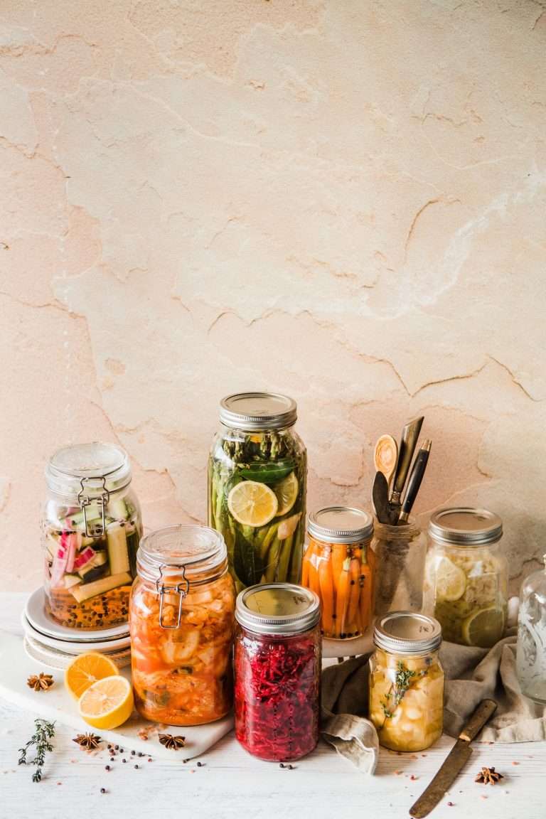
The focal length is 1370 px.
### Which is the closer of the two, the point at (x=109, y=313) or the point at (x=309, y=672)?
The point at (x=309, y=672) sits closer.

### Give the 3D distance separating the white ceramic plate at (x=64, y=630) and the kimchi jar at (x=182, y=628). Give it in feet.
Somewhere around 0.6 ft.

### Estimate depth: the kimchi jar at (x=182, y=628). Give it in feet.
It's about 4.6 ft away.

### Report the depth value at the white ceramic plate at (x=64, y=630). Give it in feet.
5.0 ft or so.

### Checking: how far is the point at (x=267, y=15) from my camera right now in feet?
It's about 5.0 ft away.

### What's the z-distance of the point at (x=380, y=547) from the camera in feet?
It's about 5.1 ft away.

